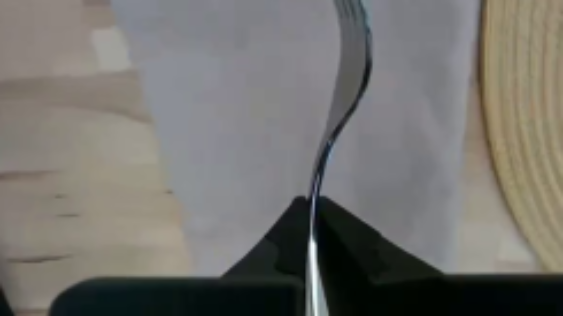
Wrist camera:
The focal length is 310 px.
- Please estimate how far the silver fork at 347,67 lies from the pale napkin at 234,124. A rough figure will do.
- 5 centimetres
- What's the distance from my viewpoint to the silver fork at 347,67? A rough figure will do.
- 13 centimetres
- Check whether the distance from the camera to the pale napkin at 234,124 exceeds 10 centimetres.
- yes
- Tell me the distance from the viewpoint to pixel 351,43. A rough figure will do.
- 12 centimetres
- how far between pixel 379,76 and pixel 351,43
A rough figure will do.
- 2 centimetres
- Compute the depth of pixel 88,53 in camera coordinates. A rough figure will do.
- 13 centimetres
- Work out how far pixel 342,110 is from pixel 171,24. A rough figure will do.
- 8 centimetres
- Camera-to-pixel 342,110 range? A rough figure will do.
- 13 centimetres
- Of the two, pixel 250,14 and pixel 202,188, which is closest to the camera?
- pixel 250,14
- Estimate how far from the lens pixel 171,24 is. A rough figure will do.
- 13 centimetres
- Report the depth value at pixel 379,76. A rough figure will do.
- 13 centimetres
